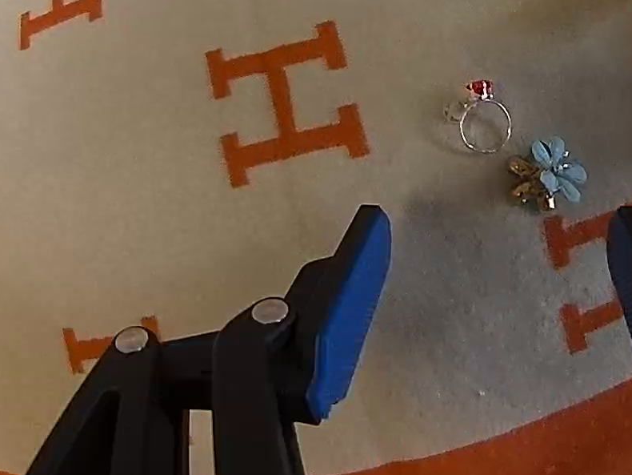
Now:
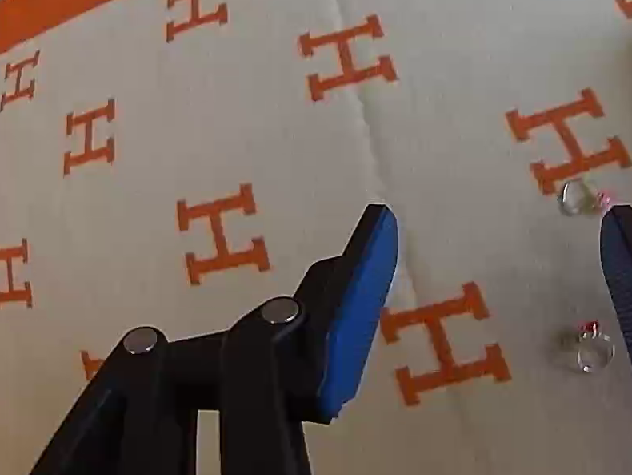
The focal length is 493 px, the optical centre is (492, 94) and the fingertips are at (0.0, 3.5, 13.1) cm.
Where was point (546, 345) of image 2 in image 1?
[420, 111]
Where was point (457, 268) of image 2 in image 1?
[313, 4]
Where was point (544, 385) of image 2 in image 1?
[415, 168]
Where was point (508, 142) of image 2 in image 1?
out of view
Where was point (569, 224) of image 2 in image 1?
out of view
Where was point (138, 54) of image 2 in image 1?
out of view
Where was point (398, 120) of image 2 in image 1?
out of view
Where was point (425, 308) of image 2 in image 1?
[266, 53]
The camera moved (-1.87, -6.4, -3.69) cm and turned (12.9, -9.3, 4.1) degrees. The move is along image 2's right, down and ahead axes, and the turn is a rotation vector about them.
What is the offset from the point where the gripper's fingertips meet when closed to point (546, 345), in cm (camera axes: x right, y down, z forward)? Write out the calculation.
Match in image 1: (420, 111)
Lens distortion: too large to triangulate
Estimated depth ≈ 18.4 cm
Right of the camera ≈ 2.2 cm
Down from the camera ≈ 10.4 cm
Offset = (right, down, depth) − fingertips = (2.2, 10.4, 18.4) − (0.0, 3.5, 13.1) = (2.2, 6.9, 5.3) cm
Between the fingers? no
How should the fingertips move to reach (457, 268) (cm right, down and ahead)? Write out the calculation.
Match in image 1: (313, 4)
Lens distortion: too large to triangulate
Estimated depth ≈ 20.0 cm
Right of the camera ≈ -1.5 cm
Down from the camera ≈ 7.4 cm
Offset = (right, down, depth) − fingertips = (-1.5, 7.4, 20.0) − (0.0, 3.5, 13.1) = (-1.5, 3.9, 6.9) cm
Between the fingers? no
